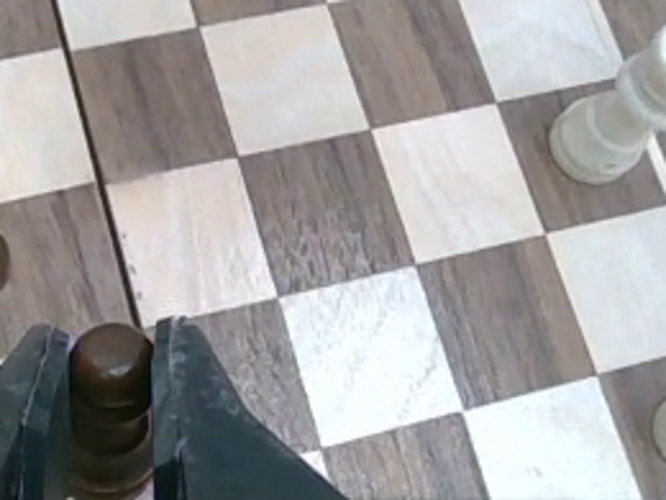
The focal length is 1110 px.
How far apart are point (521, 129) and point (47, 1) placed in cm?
10.6

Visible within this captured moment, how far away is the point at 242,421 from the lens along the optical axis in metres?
0.108

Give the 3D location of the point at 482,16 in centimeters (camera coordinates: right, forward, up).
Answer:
(3.2, 25.4, 5.2)

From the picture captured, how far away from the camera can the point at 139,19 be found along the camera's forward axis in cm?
23.3

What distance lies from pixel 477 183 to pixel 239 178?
0.051 meters

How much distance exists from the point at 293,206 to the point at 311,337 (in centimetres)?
2.7

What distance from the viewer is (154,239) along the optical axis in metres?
0.220

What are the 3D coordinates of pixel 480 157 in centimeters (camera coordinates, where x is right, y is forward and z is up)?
(3.0, 24.3, 2.0)

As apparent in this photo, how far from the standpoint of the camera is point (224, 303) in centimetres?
22.0

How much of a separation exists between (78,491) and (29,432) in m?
0.055

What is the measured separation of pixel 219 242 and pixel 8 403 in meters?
0.115

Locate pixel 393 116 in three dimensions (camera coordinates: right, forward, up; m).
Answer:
(0.012, 0.241, 0.029)

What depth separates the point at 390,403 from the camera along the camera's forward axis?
0.730 ft

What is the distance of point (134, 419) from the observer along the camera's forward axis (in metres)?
0.142

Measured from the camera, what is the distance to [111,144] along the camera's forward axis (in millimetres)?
223

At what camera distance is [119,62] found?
9.02 inches

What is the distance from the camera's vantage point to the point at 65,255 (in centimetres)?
21.5

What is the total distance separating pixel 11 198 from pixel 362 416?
81mm
